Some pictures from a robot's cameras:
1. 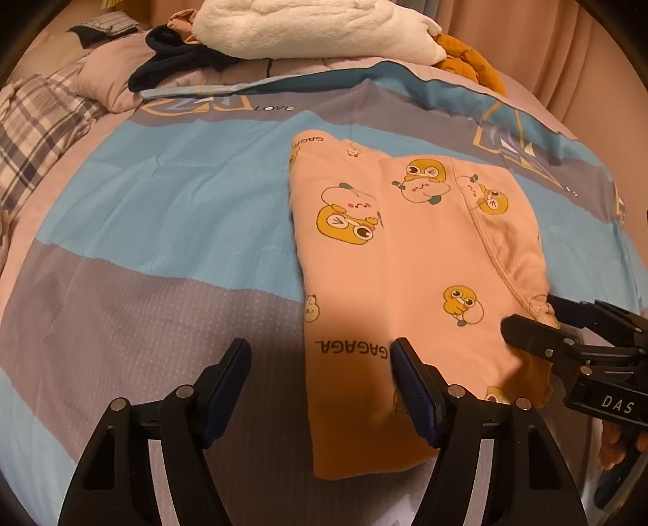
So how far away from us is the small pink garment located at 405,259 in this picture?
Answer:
5.5 in.
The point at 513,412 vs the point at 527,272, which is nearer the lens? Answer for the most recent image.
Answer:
The point at 513,412.
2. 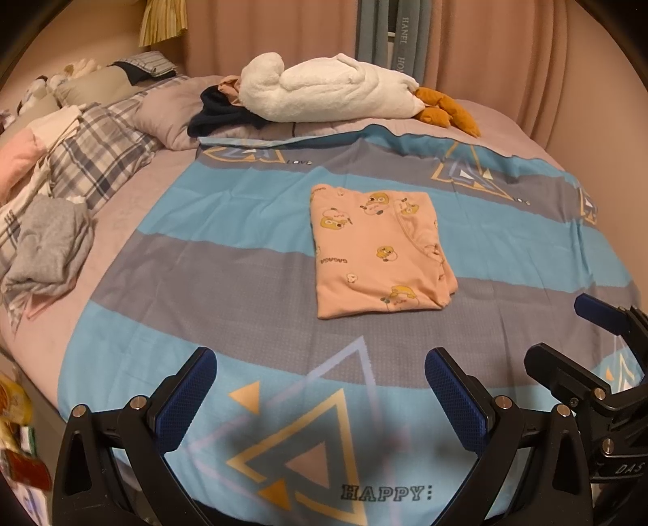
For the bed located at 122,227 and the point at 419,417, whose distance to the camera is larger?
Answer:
The bed located at 122,227.
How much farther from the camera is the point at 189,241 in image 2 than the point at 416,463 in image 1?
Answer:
10.9 in.
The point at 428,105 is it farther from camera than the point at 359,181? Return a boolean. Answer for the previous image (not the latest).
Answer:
True
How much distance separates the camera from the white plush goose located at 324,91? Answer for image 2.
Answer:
19.1 in.
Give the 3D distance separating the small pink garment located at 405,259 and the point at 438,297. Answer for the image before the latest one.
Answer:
1.2 in.
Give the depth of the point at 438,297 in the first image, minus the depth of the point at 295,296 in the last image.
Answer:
-6.7 in.
